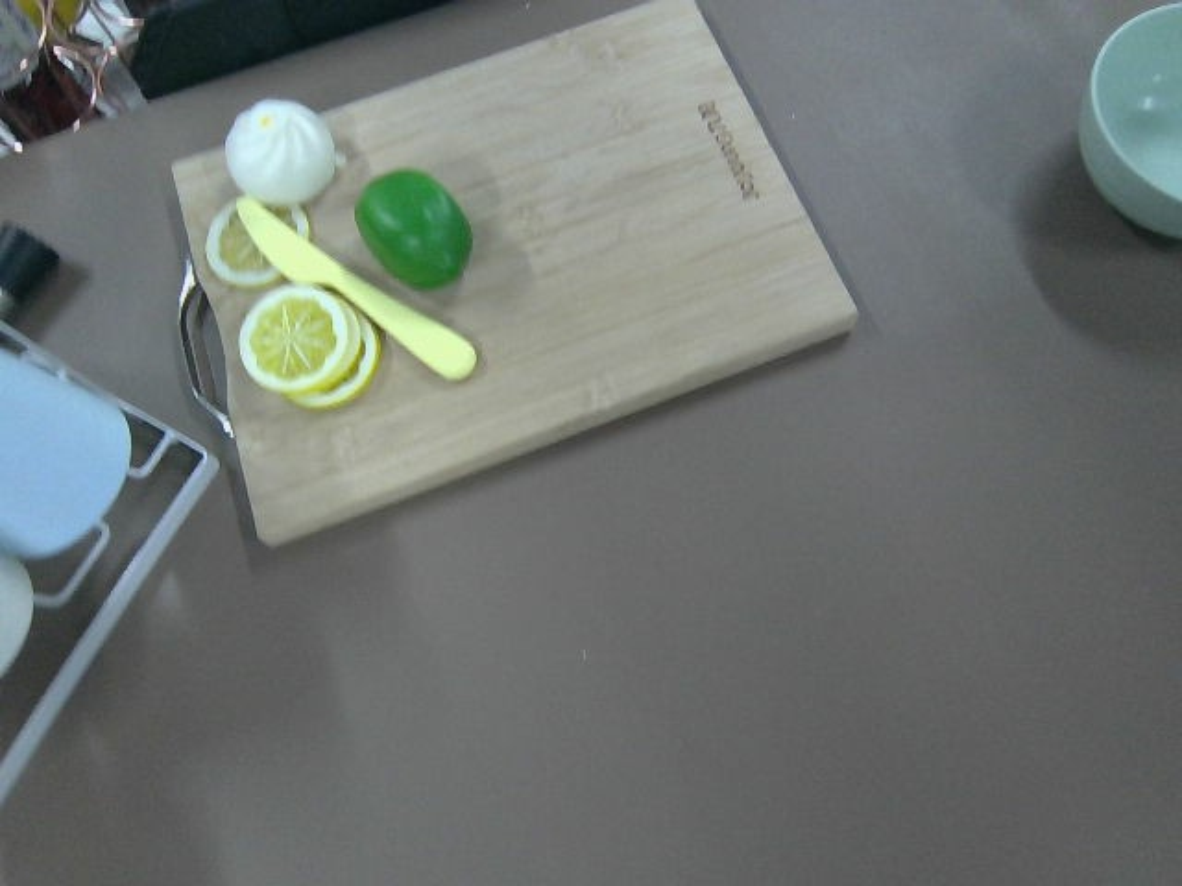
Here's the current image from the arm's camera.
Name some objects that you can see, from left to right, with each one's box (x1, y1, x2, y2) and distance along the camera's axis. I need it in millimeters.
- white dish rack: [0, 321, 218, 805], 439 mm
- light blue cup: [0, 349, 131, 559], 344 mm
- black plastic part: [0, 222, 59, 303], 493 mm
- wooden cutting board: [174, 0, 857, 545], 473 mm
- lemon slice: [205, 201, 310, 288], 480 mm
- white garlic bulb: [225, 98, 336, 205], 463 mm
- yellow knife: [236, 198, 478, 380], 447 mm
- lemon slice: [238, 284, 362, 395], 447 mm
- lemon slice: [288, 317, 382, 410], 446 mm
- light blue cup: [1079, 4, 1182, 238], 490 mm

